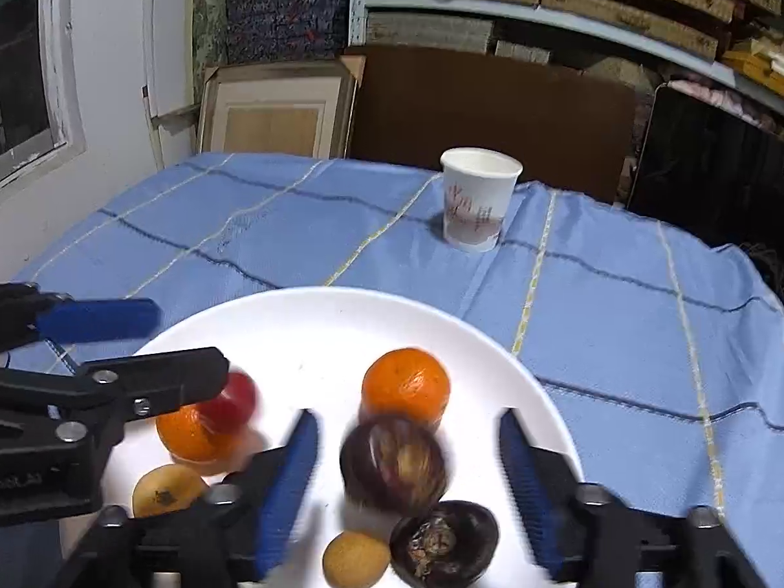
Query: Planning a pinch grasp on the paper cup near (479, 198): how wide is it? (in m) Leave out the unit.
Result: 0.062
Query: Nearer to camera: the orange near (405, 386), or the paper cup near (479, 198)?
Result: orange
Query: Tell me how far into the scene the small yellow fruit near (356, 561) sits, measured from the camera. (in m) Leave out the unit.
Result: 0.136
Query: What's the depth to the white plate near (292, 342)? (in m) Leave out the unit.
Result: 0.245
